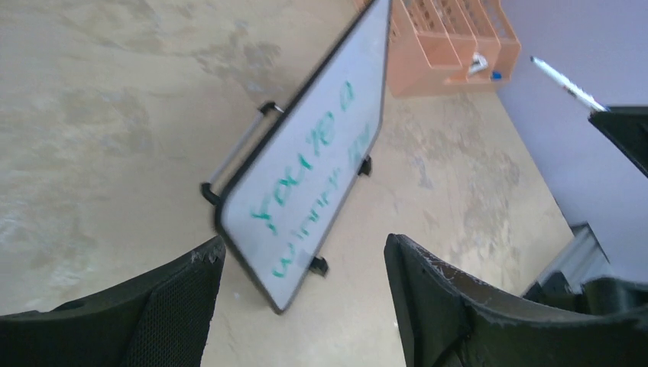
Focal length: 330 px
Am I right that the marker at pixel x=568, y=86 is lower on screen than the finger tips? no
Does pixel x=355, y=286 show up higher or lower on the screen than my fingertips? lower
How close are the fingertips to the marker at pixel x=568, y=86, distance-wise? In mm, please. about 311 mm
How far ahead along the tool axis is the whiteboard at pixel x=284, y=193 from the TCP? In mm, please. about 81 mm
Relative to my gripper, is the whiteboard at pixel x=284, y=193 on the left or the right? left
